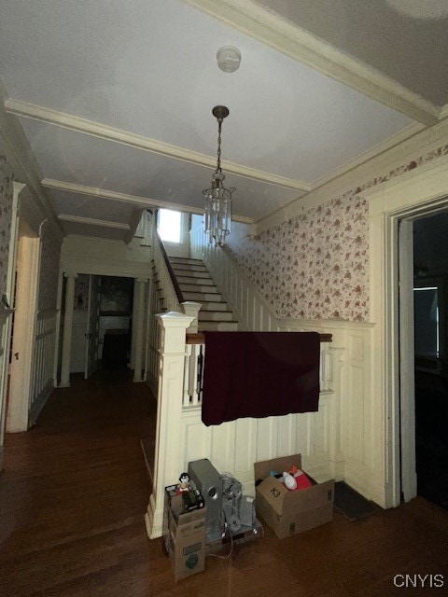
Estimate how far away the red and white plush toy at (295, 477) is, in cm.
192.5
